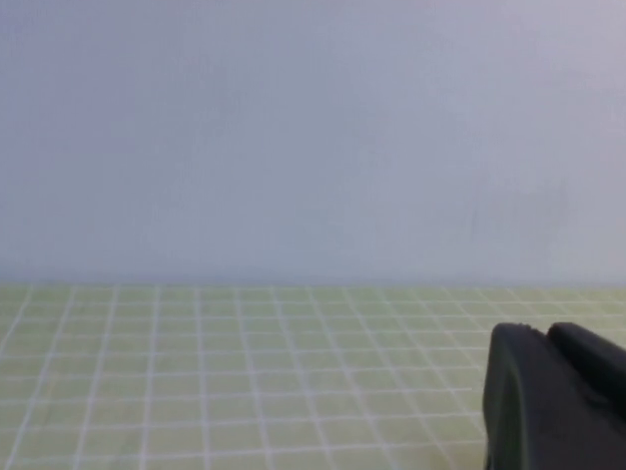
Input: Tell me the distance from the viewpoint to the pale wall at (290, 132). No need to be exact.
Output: Roughly 702 mm.
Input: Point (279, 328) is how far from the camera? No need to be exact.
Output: I'd estimate 667 mm.
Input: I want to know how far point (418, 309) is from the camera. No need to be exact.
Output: The camera is 742 mm from point (418, 309).
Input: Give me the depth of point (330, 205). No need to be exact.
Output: It's about 742 mm away.
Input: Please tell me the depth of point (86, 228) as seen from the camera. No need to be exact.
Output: Roughly 700 mm from the viewpoint.
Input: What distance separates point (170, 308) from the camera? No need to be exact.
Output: It's roughly 694 mm from the lens.
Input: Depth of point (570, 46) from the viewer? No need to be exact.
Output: Maybe 728 mm.
